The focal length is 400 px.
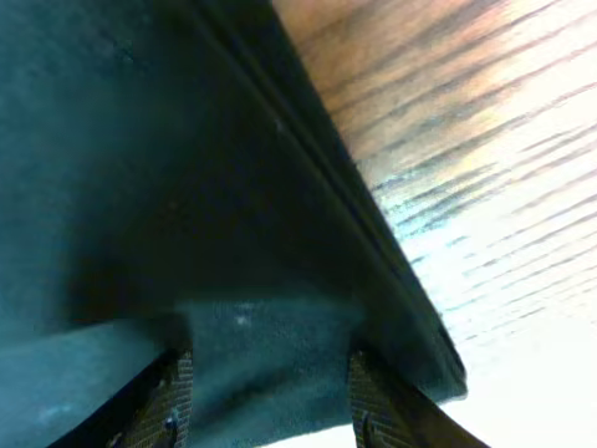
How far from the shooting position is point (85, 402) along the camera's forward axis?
106 millimetres

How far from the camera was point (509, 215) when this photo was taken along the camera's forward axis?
91 mm

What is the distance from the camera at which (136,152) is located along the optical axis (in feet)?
0.254

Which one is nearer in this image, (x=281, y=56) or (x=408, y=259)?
(x=281, y=56)

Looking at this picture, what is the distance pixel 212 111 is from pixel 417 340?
7.3 centimetres

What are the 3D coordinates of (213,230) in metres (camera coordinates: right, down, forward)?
(-0.018, 0.001, 0.085)

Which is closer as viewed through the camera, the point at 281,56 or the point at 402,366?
the point at 281,56

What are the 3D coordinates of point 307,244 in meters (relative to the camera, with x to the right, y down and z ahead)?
(0.002, 0.004, 0.088)

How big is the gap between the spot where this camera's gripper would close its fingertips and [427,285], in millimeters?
43

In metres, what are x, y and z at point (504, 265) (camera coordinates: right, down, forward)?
(0.047, 0.010, 0.097)

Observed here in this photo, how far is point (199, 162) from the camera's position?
7.9 cm

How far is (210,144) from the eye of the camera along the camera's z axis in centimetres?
7.8

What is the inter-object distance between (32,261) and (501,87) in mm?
104

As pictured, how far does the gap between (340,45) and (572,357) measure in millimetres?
100

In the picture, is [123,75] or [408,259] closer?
[123,75]

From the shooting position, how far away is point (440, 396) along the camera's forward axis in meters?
0.112

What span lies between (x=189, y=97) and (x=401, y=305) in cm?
6.6

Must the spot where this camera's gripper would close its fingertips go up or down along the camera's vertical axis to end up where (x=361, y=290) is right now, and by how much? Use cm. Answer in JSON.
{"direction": "up", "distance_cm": 1.9}

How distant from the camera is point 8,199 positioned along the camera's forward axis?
8.0cm

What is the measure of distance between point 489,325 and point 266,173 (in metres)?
0.069

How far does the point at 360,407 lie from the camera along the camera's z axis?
89 millimetres

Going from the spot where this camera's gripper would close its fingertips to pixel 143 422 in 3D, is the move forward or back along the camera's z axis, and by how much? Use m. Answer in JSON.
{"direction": "back", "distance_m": 0.031}

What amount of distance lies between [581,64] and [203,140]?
7.2 centimetres

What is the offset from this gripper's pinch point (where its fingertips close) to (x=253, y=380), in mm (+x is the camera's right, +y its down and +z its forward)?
(-5, 6, 10)

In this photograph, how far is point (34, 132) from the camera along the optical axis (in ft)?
0.244
